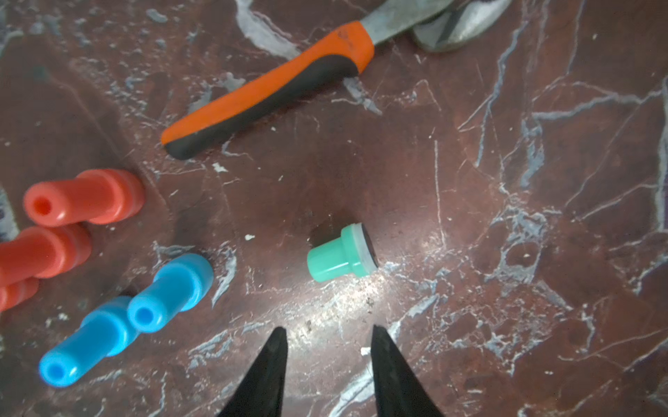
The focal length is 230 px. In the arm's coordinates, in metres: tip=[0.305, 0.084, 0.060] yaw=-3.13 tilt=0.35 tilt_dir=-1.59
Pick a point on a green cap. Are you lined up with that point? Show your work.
Green cap: pixel (342, 256)
Where the gripper would land: (329, 283)
Offset right in the picture: about 0.006 m
Offset up in the picture: about 0.023 m
Picture right, in the arm's axes = (cos(yaw), sin(yaw)) = (cos(-3.13), sin(-3.13)) = (-1.000, -0.012)
Picture up, in the arm's axes = (-sin(yaw), cos(yaw)) = (0.012, -1.000)
Move = offset right * picture right + offset up * picture up = 0.006 * (-1.000, -0.012) + 0.023 * (0.012, -1.000) = (-0.006, -0.023) m
Goal = tip + move = (0.305, 0.084) + (-0.006, -0.023) = (0.299, 0.061) m
Length of the move = sqrt((-0.006)^2 + (-0.023)^2) = 0.024 m
Lined up (within 0.02 m)? 0.024 >= 0.02, so no
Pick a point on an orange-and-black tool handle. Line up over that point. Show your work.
Orange-and-black tool handle: pixel (337, 58)
Where the gripper would land: (329, 283)
Offset right in the picture: about 0.003 m
Offset up in the picture: about 0.112 m
Picture right, in the arm's axes = (cos(yaw), sin(yaw)) = (cos(-3.13), sin(-3.13)) = (-1.000, -0.012)
Picture up, in the arm's axes = (-sin(yaw), cos(yaw)) = (0.012, -1.000)
Move = offset right * picture right + offset up * picture up = 0.003 * (-1.000, -0.012) + 0.112 * (0.012, -1.000) = (-0.002, -0.112) m
Goal = tip + move = (0.305, 0.084) + (-0.002, -0.112) = (0.303, -0.028) m
Length of the move = sqrt((-0.002)^2 + (-0.112)^2) = 0.112 m
Lined up before the move (within 0.02 m)? 0.112 >= 0.02, so no
